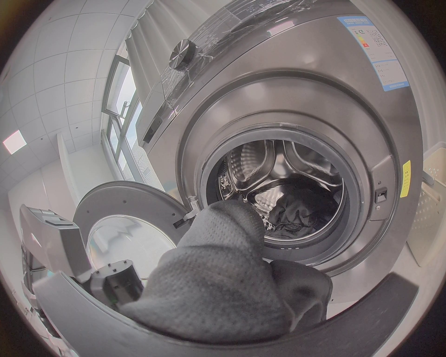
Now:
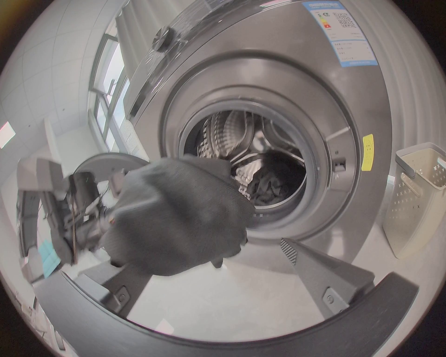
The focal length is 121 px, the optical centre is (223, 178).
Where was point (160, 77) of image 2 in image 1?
[179, 100]
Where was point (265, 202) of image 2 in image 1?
[292, 233]
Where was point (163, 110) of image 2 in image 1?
[182, 138]
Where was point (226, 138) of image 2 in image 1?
[244, 162]
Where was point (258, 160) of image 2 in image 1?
[281, 186]
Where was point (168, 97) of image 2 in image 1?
[188, 123]
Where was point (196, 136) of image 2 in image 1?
[219, 166]
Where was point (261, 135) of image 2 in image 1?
[282, 159]
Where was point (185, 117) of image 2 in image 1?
[208, 146]
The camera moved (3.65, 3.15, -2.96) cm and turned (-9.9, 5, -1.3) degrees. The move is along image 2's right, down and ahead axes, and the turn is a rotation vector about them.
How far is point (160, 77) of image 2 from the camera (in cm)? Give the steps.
Match in image 1: (179, 100)
Lens distortion: too large to triangulate
Estimated depth ≈ 18.3 cm
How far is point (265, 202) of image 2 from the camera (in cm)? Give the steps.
Match in image 1: (292, 233)
Lens distortion: too large to triangulate
Estimated depth ≈ 36.2 cm
